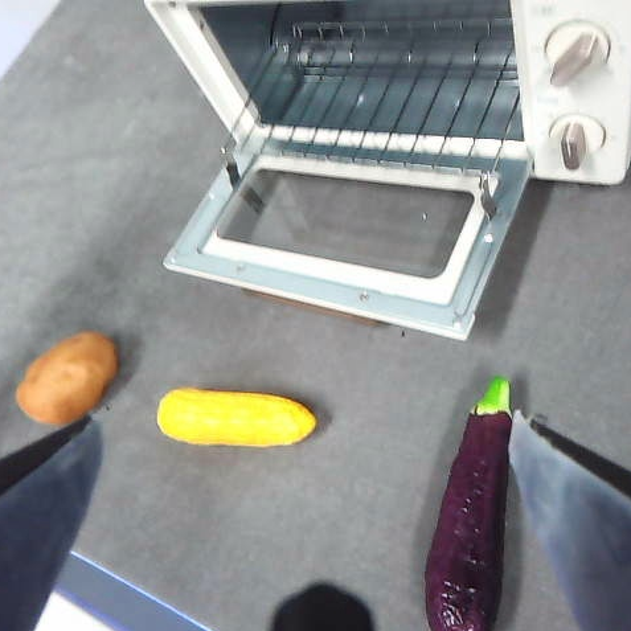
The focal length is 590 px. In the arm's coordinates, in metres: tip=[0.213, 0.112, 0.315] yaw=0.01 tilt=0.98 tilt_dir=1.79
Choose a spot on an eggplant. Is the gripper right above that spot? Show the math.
Eggplant: pixel (467, 545)
Spot straight below the gripper: (448, 601)
Gap right in the picture ~ 0.014 m
Gap up in the picture ~ 0.030 m
Picture right, in the arm's axes = (cos(yaw), sin(yaw)) = (cos(0.01), sin(0.01)) = (1.000, 0.010)
Picture up, in the arm's axes = (-sin(yaw), cos(yaw)) = (-0.010, 1.000)
Move = gap right * picture right + gap up * picture up = 0.014 * (1.000, 0.010) + 0.030 * (-0.010, 1.000) = (0.014, 0.030) m
Goal = tip + move = (0.213, 0.112) + (0.014, 0.030) = (0.227, 0.142) m
Distance to move = sqrt(0.014**2 + 0.030**2) = 0.033 m
Lined up (within 0.02 m)? 0.033 >= 0.02, so no
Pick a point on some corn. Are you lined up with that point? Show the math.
Corn: pixel (205, 417)
Spot straight below the gripper: (448, 601)
Gap right in the picture ~ -0.170 m
Gap up in the picture ~ 0.133 m
Picture right, in the arm's axes = (cos(yaw), sin(yaw)) = (cos(0.01), sin(0.01)) = (1.000, 0.010)
Picture up, in the arm's axes = (-sin(yaw), cos(yaw)) = (-0.010, 1.000)
Move = gap right * picture right + gap up * picture up = -0.170 * (1.000, 0.010) + 0.133 * (-0.010, 1.000) = (-0.171, 0.131) m
Goal = tip + move = (0.213, 0.112) + (-0.171, 0.131) = (0.042, 0.243) m
Distance to move = sqrt((-0.171)**2 + 0.131**2) = 0.215 m
Lined up (within 0.02 m)? 0.215 >= 0.02, so no
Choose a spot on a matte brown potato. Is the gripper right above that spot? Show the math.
Matte brown potato: pixel (64, 384)
Spot straight below the gripper: (448, 601)
Gap right in the picture ~ -0.305 m
Gap up in the picture ~ 0.178 m
Picture right, in the arm's axes = (cos(yaw), sin(yaw)) = (cos(0.01), sin(0.01)) = (1.000, 0.010)
Picture up, in the arm's axes = (-sin(yaw), cos(yaw)) = (-0.010, 1.000)
Move = gap right * picture right + gap up * picture up = -0.305 * (1.000, 0.010) + 0.178 * (-0.010, 1.000) = (-0.307, 0.175) m
Goal = tip + move = (0.213, 0.112) + (-0.307, 0.175) = (-0.094, 0.287) m
Distance to move = sqrt((-0.307)**2 + 0.175**2) = 0.353 m
Lined up (within 0.02 m)? 0.353 >= 0.02, so no
